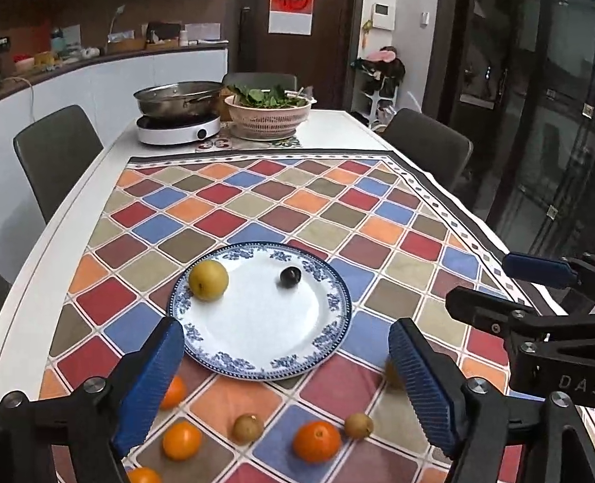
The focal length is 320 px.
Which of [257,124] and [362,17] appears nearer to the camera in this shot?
[257,124]

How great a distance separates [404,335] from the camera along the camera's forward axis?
10.5cm

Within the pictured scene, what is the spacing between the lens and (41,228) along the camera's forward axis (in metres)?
1.030

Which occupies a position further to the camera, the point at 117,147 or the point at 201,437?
the point at 117,147

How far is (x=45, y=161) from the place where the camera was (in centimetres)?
64.8

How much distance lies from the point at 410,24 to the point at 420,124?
4.975 feet

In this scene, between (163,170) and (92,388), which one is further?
(163,170)

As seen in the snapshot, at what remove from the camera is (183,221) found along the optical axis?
0.510m

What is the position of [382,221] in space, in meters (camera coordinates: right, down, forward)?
(0.154, -0.035, 0.559)

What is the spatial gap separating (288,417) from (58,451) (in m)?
0.238

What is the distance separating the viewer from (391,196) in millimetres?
646

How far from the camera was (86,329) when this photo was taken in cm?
31.3

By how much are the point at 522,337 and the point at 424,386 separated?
5.1 cm

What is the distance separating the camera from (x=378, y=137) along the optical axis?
0.995 meters

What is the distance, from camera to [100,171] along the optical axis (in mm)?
653

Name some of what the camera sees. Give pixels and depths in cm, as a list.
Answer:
- dark plum (290, 276): 39.6 cm
- yellow pear (209, 280): 35.4 cm
- checked tablecloth (290, 193): 61.5 cm

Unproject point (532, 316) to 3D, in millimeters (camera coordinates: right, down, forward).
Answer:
(102, 33, 107)

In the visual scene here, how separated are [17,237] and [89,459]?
129.8 centimetres
